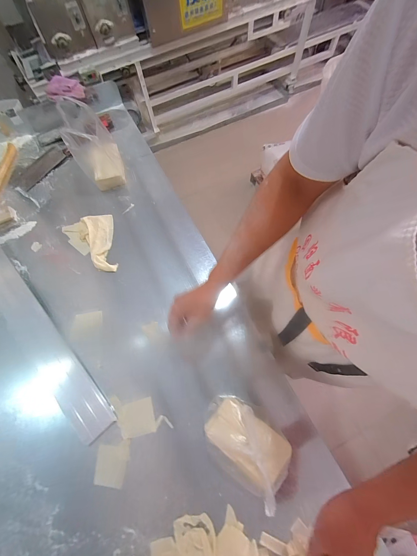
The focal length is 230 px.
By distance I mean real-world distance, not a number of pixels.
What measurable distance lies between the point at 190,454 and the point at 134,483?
0.13 m

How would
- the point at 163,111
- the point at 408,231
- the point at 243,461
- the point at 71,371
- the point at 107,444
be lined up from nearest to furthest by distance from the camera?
the point at 408,231 < the point at 243,461 < the point at 107,444 < the point at 71,371 < the point at 163,111

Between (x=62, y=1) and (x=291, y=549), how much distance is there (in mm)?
2307

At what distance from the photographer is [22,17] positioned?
4.639 ft

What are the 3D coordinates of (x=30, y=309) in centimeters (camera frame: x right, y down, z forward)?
(-54.6, 9.6, 71.2)

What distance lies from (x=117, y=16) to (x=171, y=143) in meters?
0.92

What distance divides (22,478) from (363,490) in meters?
0.68

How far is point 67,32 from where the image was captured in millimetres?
1354

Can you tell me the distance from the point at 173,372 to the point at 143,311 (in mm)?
186

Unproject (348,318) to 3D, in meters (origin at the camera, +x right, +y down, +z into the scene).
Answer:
(0.186, 0.053, 0.313)

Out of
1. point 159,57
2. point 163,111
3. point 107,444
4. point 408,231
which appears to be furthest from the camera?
point 163,111

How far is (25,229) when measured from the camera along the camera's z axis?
78.8 cm

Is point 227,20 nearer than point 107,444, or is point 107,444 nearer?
point 107,444

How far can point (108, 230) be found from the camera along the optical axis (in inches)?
30.16

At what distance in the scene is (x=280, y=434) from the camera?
0.50m

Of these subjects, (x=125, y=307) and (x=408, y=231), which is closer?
(x=408, y=231)

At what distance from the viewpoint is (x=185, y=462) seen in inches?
20.65

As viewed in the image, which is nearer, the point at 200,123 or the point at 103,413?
the point at 103,413

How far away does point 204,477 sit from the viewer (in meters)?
0.52

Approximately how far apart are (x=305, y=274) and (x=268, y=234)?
105mm

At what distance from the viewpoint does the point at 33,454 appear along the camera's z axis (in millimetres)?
539

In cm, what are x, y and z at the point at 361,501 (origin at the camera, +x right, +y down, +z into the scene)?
(21.5, 31.3, 33.0)

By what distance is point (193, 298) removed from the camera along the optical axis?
1.581 feet
